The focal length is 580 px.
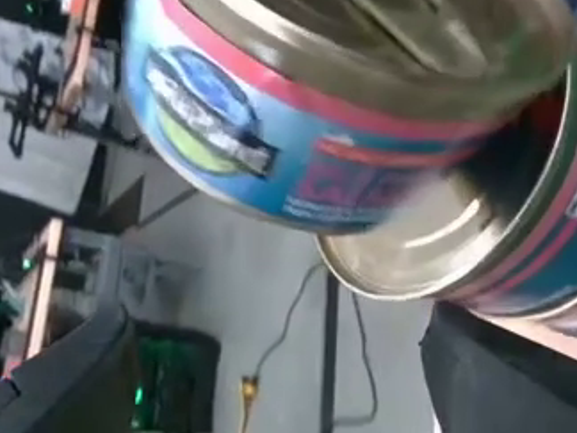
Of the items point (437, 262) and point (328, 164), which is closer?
point (328, 164)

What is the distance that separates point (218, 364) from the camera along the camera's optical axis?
9.585 feet

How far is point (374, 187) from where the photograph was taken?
0.11 m

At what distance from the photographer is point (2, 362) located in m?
2.92

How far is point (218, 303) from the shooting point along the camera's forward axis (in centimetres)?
308.0

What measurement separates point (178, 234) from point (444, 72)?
149.92 inches

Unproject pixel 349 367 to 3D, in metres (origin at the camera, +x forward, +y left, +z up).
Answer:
(2.029, -0.209, -0.528)

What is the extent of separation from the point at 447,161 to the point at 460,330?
37mm

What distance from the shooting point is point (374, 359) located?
1931 mm

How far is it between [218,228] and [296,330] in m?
1.09

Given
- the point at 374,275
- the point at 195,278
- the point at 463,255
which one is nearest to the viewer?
the point at 463,255

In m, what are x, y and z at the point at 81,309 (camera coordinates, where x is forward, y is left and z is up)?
(3.198, 1.195, -0.533)

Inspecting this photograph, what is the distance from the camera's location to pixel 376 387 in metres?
1.89

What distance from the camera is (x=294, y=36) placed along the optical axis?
93 millimetres

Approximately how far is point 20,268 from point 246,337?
1595mm

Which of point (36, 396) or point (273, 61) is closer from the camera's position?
point (36, 396)

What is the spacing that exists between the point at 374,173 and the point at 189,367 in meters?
3.00

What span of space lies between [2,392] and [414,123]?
76mm

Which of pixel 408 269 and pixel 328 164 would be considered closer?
pixel 328 164

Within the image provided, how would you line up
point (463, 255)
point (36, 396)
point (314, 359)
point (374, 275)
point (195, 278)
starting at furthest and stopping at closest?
point (195, 278) → point (314, 359) → point (374, 275) → point (463, 255) → point (36, 396)

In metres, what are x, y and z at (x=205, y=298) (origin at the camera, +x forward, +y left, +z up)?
(3.233, 0.474, -0.465)

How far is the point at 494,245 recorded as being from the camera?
0.428ft

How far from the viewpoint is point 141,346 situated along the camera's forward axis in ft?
9.33
